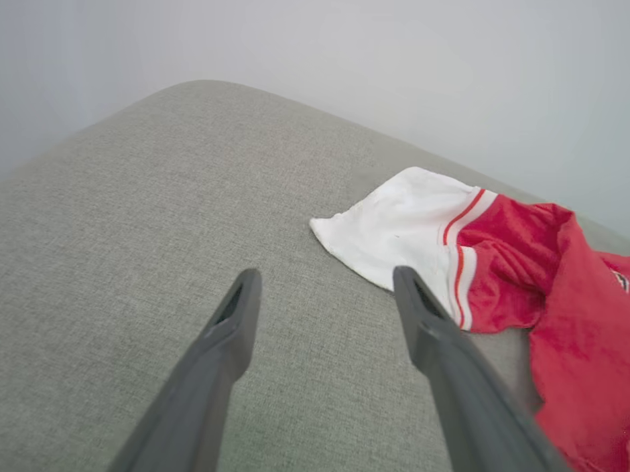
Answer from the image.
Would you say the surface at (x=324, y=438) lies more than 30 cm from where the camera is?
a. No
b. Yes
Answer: a
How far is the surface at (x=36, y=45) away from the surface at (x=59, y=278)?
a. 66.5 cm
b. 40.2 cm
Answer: a
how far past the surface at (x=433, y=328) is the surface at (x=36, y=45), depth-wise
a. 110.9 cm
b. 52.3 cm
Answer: b
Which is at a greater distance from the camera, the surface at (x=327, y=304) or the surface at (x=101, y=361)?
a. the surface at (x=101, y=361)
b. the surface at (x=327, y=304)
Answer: b
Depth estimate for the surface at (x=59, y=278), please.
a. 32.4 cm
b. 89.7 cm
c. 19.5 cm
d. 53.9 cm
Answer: c
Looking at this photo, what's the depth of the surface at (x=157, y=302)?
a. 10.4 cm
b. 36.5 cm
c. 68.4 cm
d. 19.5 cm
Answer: d
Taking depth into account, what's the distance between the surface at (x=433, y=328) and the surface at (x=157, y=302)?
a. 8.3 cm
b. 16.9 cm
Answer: b
